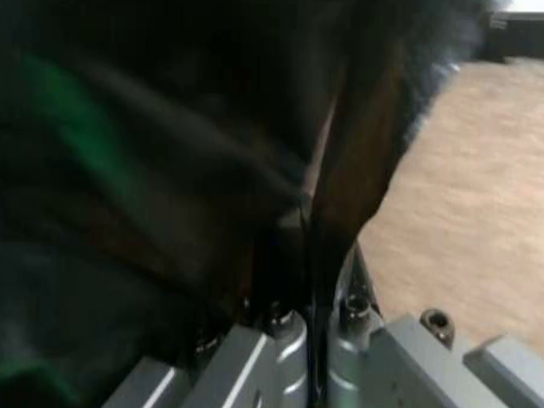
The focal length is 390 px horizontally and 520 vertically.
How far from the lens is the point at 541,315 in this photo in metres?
0.270

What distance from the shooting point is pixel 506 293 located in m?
0.281

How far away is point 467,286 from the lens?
291 mm

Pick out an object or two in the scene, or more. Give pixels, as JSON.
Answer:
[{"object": "thin film", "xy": [126, 88]}]

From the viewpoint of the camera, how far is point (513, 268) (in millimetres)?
286

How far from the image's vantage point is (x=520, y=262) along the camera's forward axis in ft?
0.941

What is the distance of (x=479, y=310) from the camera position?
0.285m

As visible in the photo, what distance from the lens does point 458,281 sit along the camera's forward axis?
29.4cm
